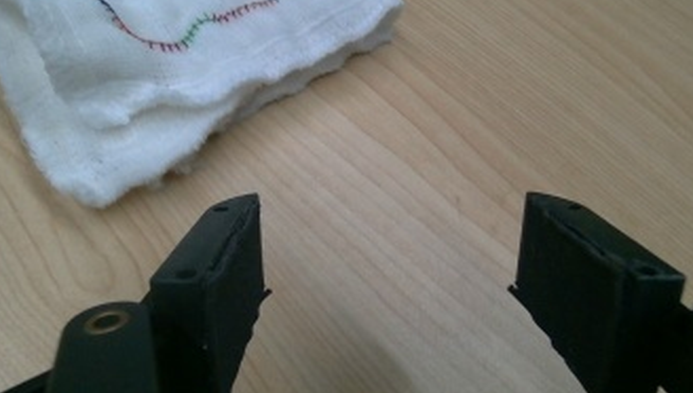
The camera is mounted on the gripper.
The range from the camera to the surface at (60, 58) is thirteen centimetres.
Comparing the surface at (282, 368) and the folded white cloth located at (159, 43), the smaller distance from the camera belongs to the surface at (282, 368).
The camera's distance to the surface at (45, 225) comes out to fourteen centimetres.
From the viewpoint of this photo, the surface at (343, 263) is fifteen centimetres away.
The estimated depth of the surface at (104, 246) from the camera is fourteen centimetres.
